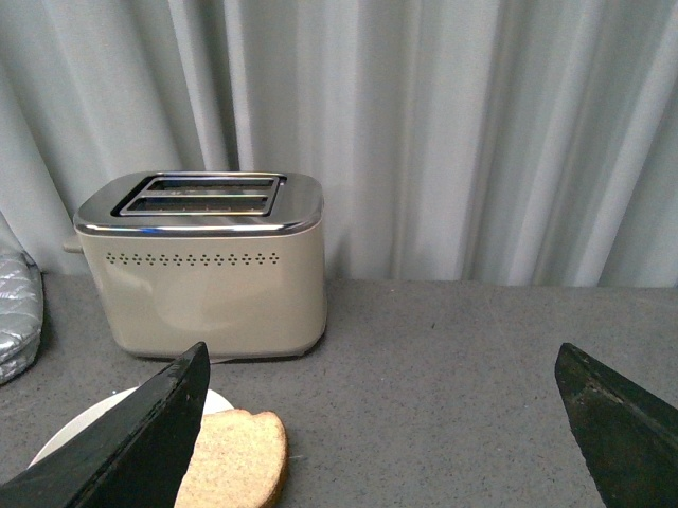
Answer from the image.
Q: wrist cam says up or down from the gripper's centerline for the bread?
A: Shift down, then it points at the bread.
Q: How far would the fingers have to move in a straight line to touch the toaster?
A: That's about 335 mm.
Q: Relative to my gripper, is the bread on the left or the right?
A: Confirmed: left.
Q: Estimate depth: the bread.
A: Estimated at 347 mm.
